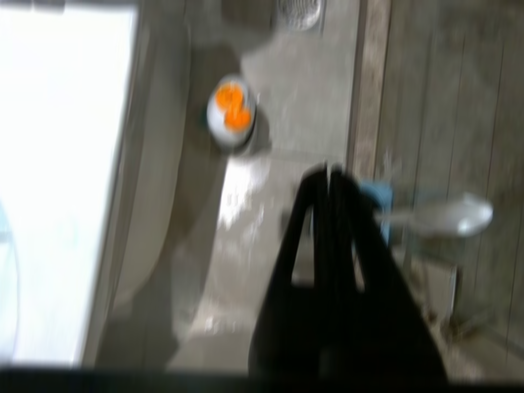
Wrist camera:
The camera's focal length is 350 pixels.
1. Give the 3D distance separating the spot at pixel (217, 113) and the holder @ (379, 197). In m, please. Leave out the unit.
0.256
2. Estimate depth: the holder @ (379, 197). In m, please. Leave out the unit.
0.494
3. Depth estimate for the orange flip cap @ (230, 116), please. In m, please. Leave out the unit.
0.384
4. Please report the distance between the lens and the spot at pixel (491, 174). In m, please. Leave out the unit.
0.658
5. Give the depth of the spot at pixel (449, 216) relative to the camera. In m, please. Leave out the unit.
0.260
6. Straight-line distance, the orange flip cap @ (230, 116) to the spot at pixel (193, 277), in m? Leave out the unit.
0.381
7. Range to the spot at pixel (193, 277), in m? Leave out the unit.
0.668
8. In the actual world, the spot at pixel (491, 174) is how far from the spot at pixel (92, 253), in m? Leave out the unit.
0.709
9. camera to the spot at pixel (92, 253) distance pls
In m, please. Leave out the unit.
0.249
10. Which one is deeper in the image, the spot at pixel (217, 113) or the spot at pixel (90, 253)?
spot at pixel (217, 113)
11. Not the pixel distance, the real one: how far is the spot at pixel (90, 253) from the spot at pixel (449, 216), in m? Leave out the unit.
0.263
